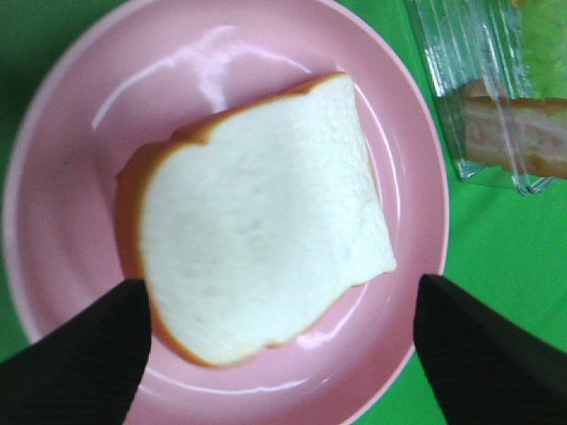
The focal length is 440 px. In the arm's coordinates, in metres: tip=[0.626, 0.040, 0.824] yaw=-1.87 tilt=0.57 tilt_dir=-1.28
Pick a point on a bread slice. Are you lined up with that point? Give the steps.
Bread slice: pixel (251, 221)
Going straight down, the gripper lands at: (200, 260)
Gap right in the image ~ 0.024 m
Gap up in the image ~ 0.015 m
Image right, in the arm's axes = (cos(yaw), sin(yaw)) = (cos(-1.87), sin(-1.87)) = (-0.295, -0.956)
Image up, in the arm's axes = (-sin(yaw), cos(yaw)) = (0.956, -0.295)
Move = gap right * image right + gap up * image up = 0.024 * (-0.295, -0.956) + 0.015 * (0.956, -0.295) = (0.007, -0.027) m
Goal = tip + move = (0.626, 0.040) + (0.007, -0.027) = (0.633, 0.013) m
Length of the move = sqrt(0.007**2 + (-0.027)**2) = 0.028 m
Lined up (within 0.02 m)? 0.028 >= 0.02, so no
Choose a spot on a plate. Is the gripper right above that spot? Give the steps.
Plate: pixel (164, 64)
Going straight down, the gripper lands at: (200, 260)
Gap right in the image ~ -0.010 m
Gap up in the image ~ 0.082 m
Image right, in the arm's axes = (cos(yaw), sin(yaw)) = (cos(-1.87), sin(-1.87)) = (-0.295, -0.956)
Image up, in the arm's axes = (-sin(yaw), cos(yaw)) = (0.956, -0.295)
Move = gap right * image right + gap up * image up = -0.010 * (-0.295, -0.956) + 0.082 * (0.956, -0.295) = (0.081, -0.015) m
Goal = tip + move = (0.626, 0.040) + (0.081, -0.015) = (0.707, 0.025) m
Length of the move = sqrt(0.081**2 + (-0.015)**2) = 0.082 m
Lined up (within 0.02 m)? 0.082 >= 0.02, so no
